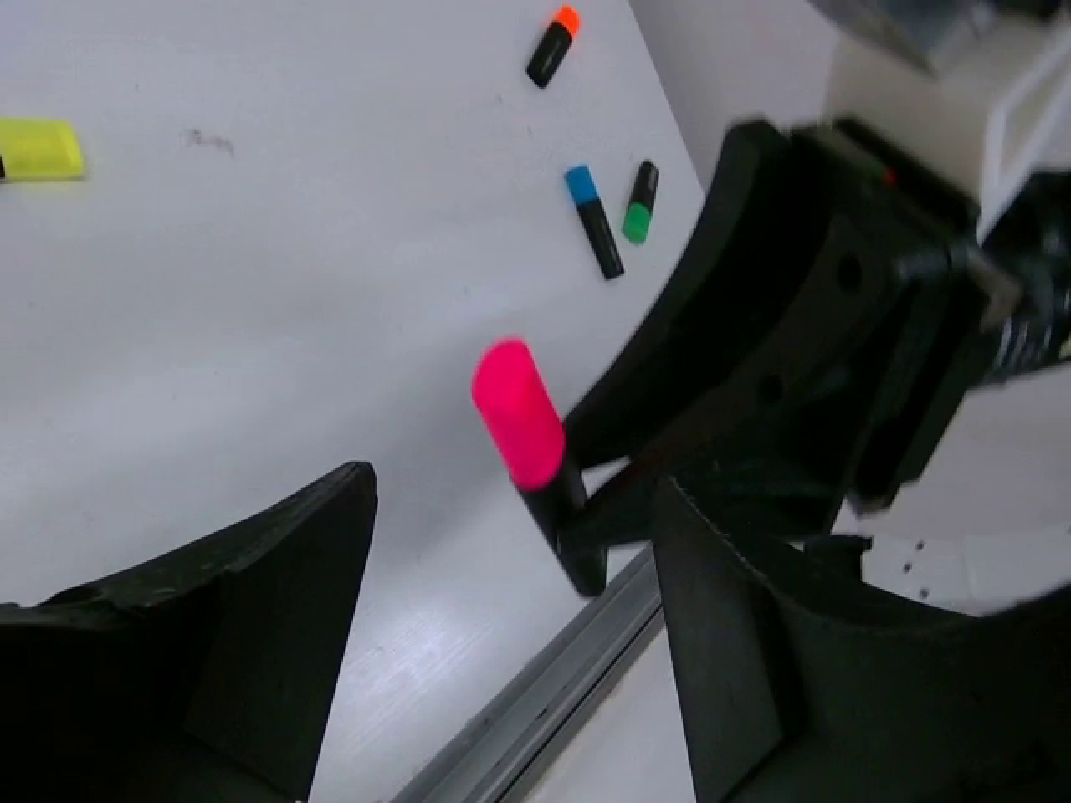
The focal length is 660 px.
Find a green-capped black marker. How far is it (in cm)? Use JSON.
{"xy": [641, 204], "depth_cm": 65.0}
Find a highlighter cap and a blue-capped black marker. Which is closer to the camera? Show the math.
Highlighter cap: at (39, 149), depth ≈ 30.2 cm
Blue-capped black marker: at (581, 184), depth ≈ 58.7 cm
Depths: 30.2 < 58.7
Closer: highlighter cap
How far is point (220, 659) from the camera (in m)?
0.078
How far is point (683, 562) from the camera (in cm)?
11.4
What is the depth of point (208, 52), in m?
0.383
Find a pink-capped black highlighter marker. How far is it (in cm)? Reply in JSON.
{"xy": [511, 397], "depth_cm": 16.4}
